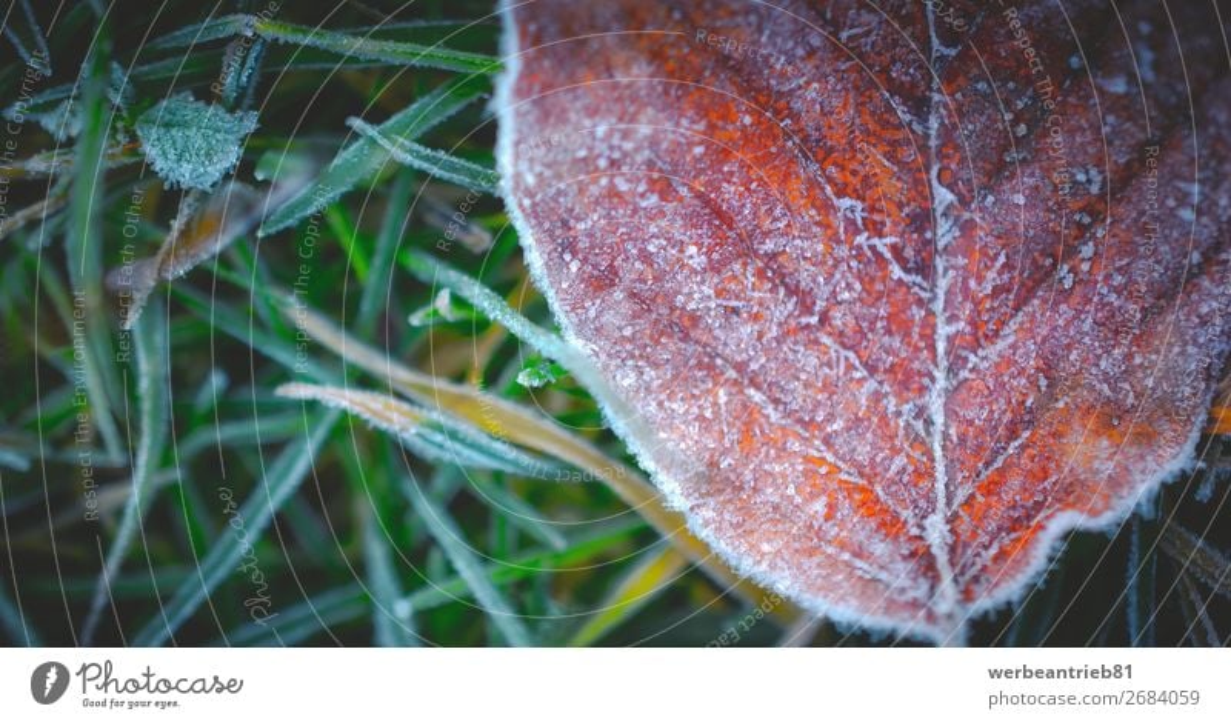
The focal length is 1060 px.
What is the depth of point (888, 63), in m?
0.095
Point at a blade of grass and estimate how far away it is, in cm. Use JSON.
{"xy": [537, 440], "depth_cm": 10.0}
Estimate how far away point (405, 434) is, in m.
0.102
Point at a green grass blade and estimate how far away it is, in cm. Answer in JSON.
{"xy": [93, 246], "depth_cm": 10.1}
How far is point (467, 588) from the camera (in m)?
0.102
